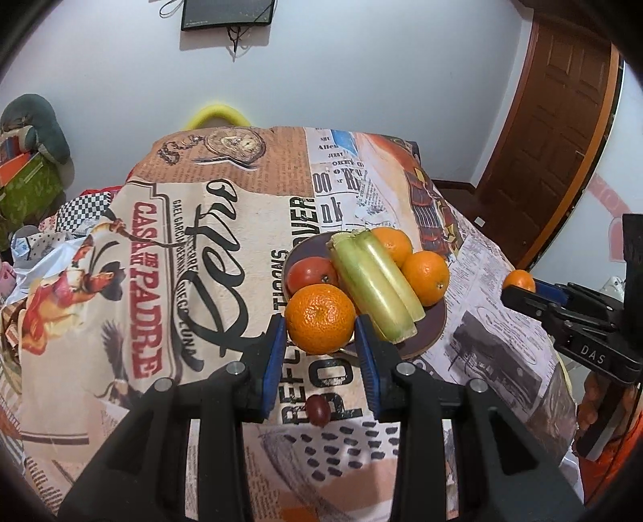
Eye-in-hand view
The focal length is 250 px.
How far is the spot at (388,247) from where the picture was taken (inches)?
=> 10.9
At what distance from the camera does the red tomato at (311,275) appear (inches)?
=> 8.7
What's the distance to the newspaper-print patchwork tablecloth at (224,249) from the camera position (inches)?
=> 11.3
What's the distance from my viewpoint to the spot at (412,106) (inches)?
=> 49.5
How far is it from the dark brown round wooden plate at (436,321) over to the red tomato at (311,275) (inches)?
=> 5.9
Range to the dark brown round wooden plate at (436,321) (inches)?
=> 9.7
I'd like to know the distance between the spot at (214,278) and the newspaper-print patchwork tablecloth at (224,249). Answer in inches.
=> 1.7
